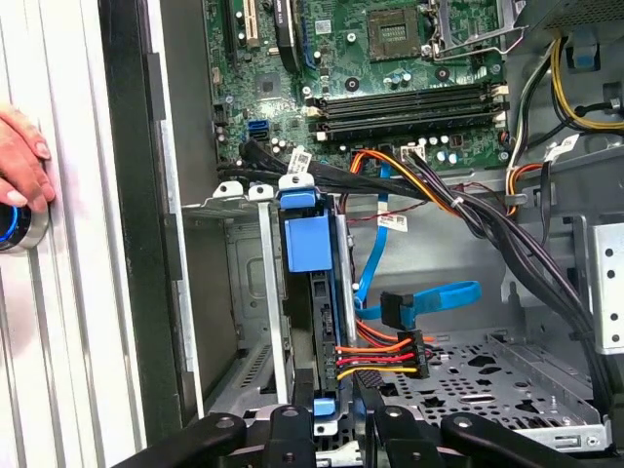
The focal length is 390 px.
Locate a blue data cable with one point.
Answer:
(429,297)

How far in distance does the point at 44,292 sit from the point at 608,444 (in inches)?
17.29

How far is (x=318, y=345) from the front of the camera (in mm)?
197

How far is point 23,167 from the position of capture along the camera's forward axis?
33.2 centimetres

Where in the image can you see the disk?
(310,245)

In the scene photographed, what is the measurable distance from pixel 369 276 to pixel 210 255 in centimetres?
12.1

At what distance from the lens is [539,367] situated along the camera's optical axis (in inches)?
10.48

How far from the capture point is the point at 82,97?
0.361 metres

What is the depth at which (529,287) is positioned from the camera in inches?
8.70

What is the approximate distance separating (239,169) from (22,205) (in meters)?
0.200

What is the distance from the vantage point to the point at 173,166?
183 millimetres

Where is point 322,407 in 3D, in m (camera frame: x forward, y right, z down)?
(0.190, 0.006, 0.083)

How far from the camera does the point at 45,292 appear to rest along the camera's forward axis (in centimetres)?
36.9

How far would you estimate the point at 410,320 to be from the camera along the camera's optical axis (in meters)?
0.200

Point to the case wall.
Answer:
(128,245)

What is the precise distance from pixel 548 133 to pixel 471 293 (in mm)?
212

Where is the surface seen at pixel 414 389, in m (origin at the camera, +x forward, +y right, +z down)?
(0.255, 0.070, 0.100)

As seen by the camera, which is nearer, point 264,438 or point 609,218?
point 264,438

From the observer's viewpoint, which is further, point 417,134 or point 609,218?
point 417,134

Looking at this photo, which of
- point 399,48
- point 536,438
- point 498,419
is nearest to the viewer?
point 536,438
